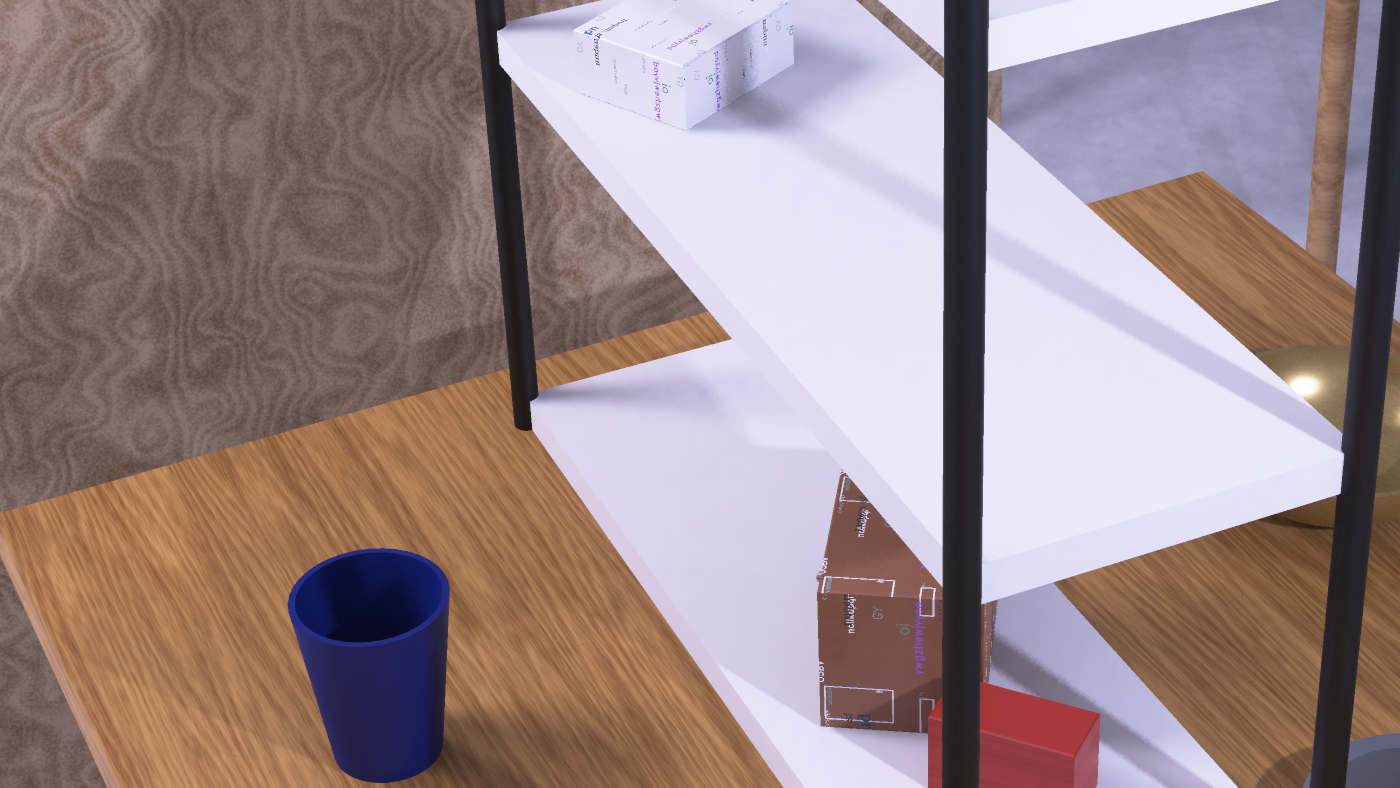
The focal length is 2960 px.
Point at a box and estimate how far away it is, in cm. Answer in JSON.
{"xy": [682, 55], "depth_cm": 128.8}
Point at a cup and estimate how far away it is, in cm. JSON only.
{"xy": [381, 679], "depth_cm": 124.8}
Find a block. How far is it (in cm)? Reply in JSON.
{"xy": [1026, 742], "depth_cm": 120.6}
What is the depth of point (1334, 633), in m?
1.115
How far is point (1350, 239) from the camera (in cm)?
286.7
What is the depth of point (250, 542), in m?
1.442
